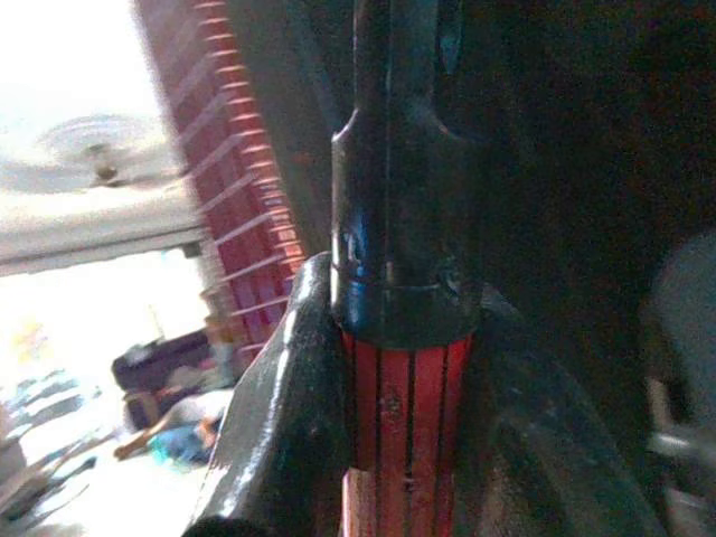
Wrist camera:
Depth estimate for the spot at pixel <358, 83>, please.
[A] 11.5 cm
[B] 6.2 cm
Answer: B
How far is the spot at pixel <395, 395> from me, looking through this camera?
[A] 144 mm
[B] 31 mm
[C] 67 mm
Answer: C
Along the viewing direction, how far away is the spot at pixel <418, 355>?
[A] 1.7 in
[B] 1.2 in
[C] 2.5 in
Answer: C
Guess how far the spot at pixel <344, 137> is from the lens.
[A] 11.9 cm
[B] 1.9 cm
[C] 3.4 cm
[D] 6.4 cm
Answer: D
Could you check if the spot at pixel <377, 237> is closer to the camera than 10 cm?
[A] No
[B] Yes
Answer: B
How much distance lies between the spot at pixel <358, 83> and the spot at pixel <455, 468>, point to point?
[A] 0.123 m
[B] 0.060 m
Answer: B
